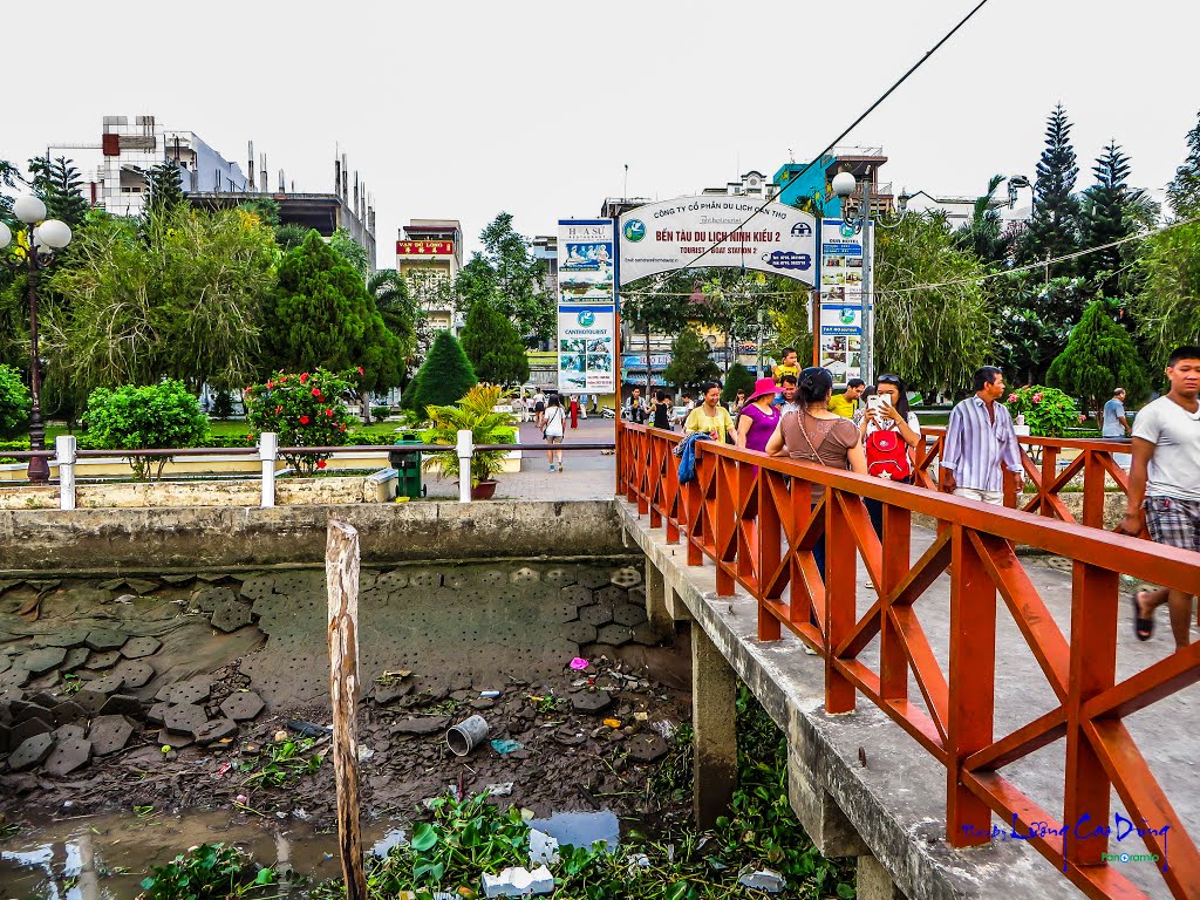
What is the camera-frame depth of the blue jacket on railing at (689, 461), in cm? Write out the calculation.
Edge pixels: (701, 431), (679, 482)
Physical size across the line of sight ≈ 39.1 cm
Apparent size = √((701 - 679)² + (482 - 431)²) = 56 px
Focal length ≈ 830 px
Distance = focal length × physical size / apparent size = 830 × 39.1 / 56 = 579.5 cm
